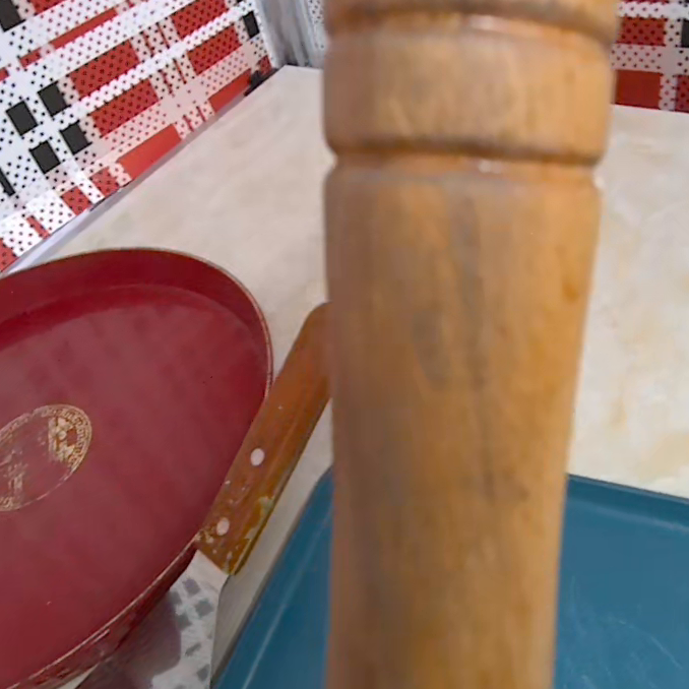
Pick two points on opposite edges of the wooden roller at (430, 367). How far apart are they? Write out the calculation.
Actual span ≈ 2.5 cm
Edge pixels: (331, 366), (579, 369)
Span in the image = √((579 - 331)² + (369 - 366)²) = 248 px
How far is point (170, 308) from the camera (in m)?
0.468
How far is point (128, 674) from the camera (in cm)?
30.7
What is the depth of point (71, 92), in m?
0.596
